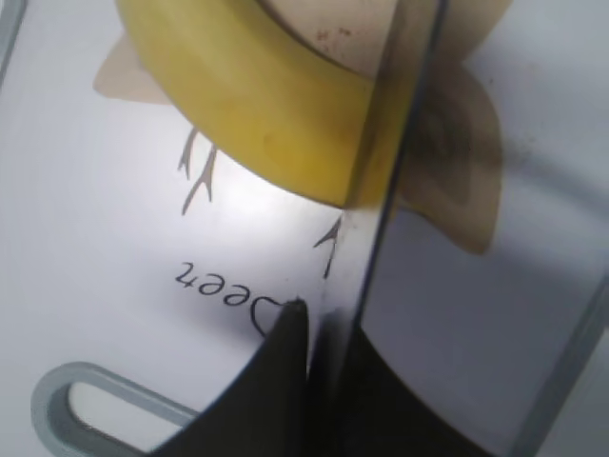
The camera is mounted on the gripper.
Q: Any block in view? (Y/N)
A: N
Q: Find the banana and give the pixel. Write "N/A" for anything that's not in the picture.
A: column 257, row 106
